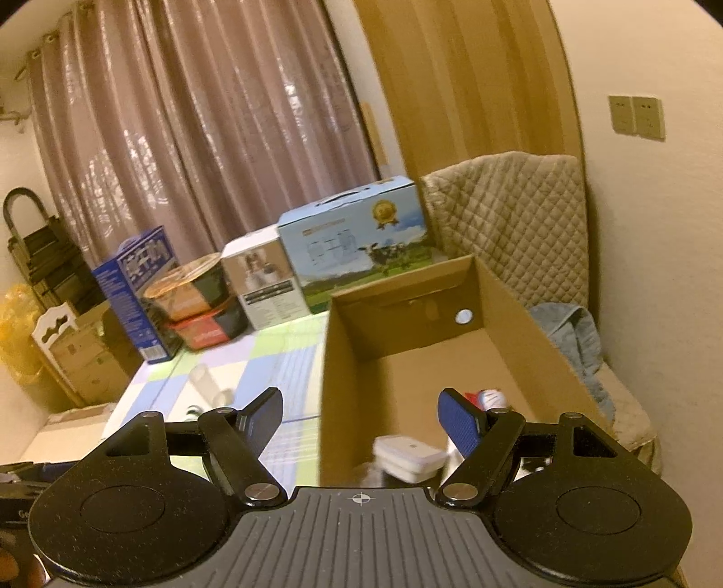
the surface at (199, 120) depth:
51 in
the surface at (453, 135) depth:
27 in
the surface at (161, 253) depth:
30 in
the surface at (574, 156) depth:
27 in
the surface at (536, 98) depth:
25 in
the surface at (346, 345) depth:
19 in
